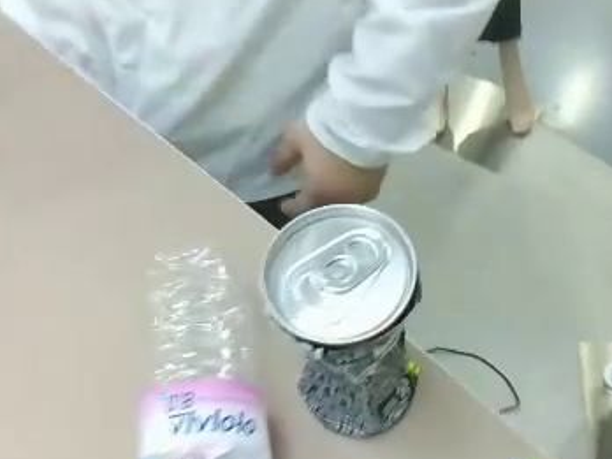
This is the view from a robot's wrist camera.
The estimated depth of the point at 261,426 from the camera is 9.9 in.
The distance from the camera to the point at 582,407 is 44.3 in.
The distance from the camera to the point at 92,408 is 11.8 in.
